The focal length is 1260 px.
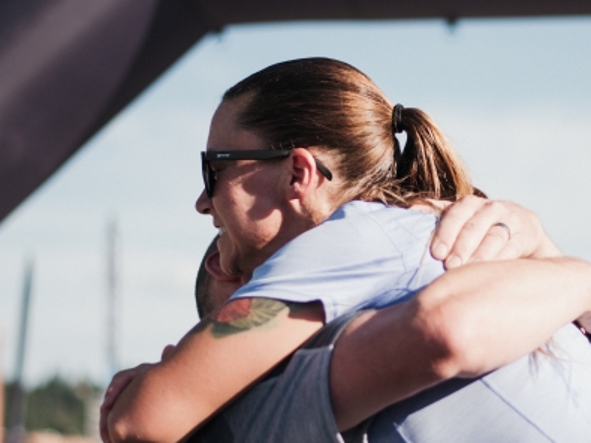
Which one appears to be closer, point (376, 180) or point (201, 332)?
point (201, 332)

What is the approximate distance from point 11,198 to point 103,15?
71 centimetres

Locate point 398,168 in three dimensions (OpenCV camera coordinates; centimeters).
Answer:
(15, -8, 184)

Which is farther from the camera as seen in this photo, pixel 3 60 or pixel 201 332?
pixel 3 60

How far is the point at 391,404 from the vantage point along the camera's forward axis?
1.46m

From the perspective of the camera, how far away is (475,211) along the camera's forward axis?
167cm

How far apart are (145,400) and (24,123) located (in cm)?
303

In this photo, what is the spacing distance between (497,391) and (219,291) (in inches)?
24.2

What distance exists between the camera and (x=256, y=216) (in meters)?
1.77

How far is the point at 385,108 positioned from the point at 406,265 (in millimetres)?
331

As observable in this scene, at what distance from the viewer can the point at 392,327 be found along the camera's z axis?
4.62 ft

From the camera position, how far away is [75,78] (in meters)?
4.45

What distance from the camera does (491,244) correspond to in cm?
165

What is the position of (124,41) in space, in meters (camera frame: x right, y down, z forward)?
(-0.59, -0.63, 4.51)

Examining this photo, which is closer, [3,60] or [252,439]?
[252,439]

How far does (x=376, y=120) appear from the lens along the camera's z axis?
5.86 ft

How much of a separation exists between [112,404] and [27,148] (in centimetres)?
297

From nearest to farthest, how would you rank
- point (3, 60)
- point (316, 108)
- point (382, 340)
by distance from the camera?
point (382, 340), point (316, 108), point (3, 60)

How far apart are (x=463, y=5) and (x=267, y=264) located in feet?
10.3

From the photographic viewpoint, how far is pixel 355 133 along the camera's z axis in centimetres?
175

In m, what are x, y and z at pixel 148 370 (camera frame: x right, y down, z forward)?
(-0.18, 0.18, 1.56)

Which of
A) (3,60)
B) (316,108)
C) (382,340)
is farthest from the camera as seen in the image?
(3,60)

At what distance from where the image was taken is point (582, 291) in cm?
157
